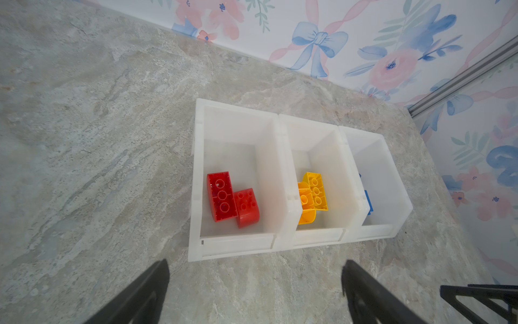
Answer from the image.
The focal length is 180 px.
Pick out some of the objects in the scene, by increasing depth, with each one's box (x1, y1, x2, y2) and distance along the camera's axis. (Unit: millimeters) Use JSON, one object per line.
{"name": "red toy brick", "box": [207, 172, 238, 222], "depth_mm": 258}
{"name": "red toy brick", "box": [234, 188, 260, 228], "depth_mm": 262}
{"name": "yellow toy brick", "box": [298, 182, 316, 225], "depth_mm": 276}
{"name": "yellow toy brick", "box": [303, 172, 328, 211], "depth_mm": 328}
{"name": "white plastic bin", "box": [339, 126, 413, 241], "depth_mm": 329}
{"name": "white plastic bin", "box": [188, 99, 302, 261], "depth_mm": 331}
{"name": "white plastic bin", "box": [279, 114, 370, 248], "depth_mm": 346}

